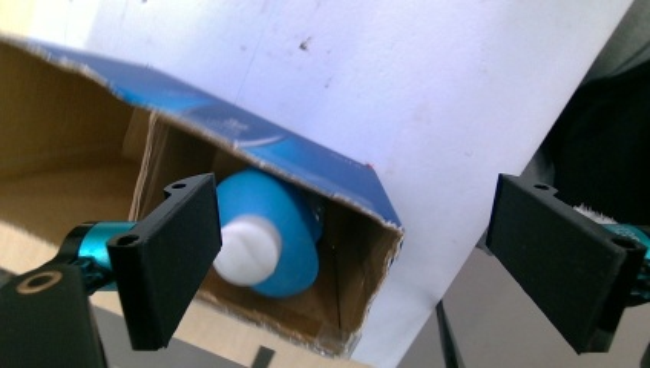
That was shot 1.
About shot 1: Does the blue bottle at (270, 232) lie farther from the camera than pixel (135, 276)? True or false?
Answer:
True.
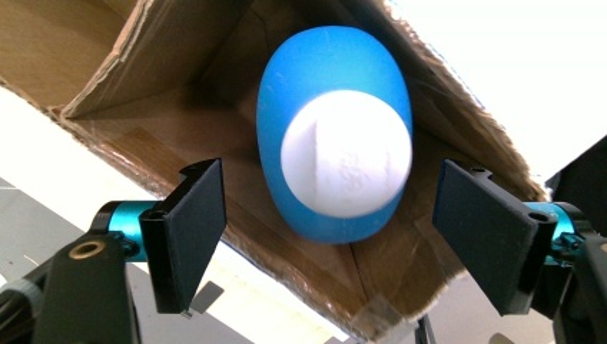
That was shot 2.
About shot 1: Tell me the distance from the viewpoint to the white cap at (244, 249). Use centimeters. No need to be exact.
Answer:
16
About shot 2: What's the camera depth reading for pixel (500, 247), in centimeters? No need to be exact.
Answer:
7
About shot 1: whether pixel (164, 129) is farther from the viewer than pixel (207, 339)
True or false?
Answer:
False.
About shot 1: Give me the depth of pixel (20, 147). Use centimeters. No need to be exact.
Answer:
23
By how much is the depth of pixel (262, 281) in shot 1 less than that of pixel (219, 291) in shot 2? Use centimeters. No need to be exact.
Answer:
16
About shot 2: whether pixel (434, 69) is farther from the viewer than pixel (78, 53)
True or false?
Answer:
False.
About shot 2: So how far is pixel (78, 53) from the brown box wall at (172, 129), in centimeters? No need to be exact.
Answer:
6
